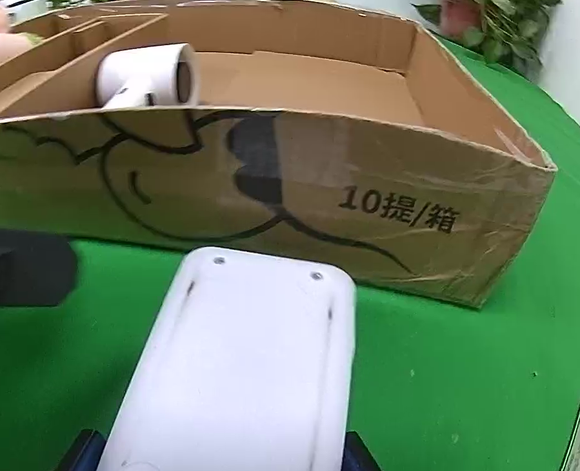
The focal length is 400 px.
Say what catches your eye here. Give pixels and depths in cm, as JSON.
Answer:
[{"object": "white hair dryer", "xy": [150, 74], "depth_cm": 21.5}, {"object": "cardboard box", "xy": [279, 187], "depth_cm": 14.0}, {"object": "green table cover", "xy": [504, 374], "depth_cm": 14.3}]

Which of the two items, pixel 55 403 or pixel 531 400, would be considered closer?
pixel 55 403

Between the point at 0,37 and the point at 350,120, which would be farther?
the point at 0,37

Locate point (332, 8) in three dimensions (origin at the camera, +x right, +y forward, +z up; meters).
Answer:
(0.055, 0.369, 0.243)

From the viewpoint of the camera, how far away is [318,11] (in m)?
0.374

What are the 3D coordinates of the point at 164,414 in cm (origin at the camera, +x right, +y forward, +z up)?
(-3.1, 8.8, -4.4)

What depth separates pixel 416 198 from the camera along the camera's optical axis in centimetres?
13.6

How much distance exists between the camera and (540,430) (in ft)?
0.409

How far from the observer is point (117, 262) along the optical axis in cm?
16.1

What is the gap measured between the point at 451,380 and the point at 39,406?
0.508 feet

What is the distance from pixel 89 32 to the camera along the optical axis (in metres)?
0.295

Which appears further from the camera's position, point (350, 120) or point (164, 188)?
point (164, 188)

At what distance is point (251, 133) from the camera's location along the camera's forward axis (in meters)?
0.127

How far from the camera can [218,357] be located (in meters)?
0.101

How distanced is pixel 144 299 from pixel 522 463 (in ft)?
0.539

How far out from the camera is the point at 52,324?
0.438 ft

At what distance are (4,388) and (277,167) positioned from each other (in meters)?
0.128
